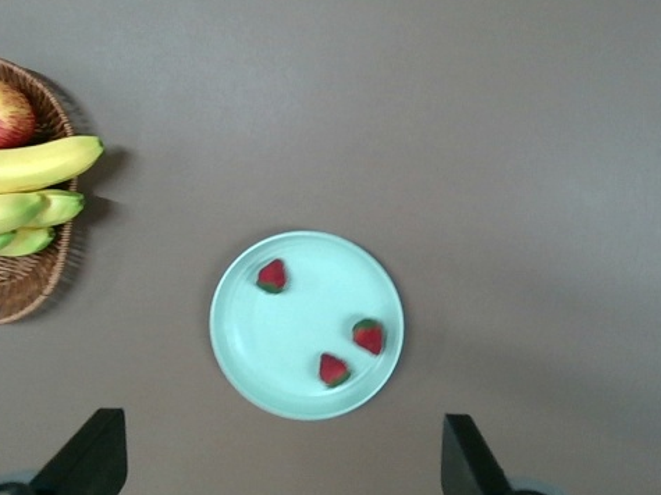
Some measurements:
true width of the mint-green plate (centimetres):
19.8
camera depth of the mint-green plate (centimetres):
57.9
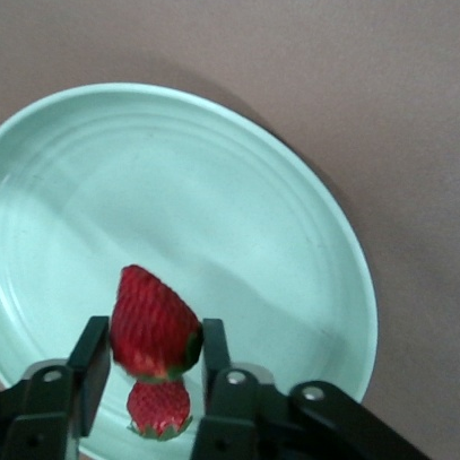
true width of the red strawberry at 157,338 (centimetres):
3.1
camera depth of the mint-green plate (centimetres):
20.3
